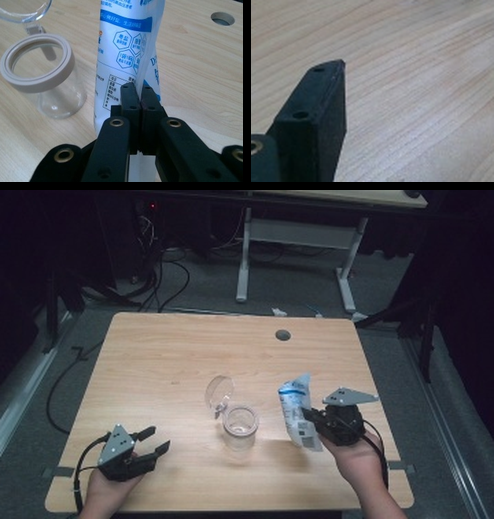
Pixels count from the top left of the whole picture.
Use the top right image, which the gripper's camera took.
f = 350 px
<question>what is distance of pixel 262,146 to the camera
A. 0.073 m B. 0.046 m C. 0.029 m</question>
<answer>A</answer>
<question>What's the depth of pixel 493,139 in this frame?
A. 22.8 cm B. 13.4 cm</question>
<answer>A</answer>
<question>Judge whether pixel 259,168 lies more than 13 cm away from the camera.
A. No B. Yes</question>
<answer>A</answer>
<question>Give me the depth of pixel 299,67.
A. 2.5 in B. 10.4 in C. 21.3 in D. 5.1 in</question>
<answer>B</answer>
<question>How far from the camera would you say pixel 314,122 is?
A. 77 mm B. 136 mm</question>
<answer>A</answer>
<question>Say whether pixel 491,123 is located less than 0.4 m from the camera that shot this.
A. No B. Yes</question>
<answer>B</answer>
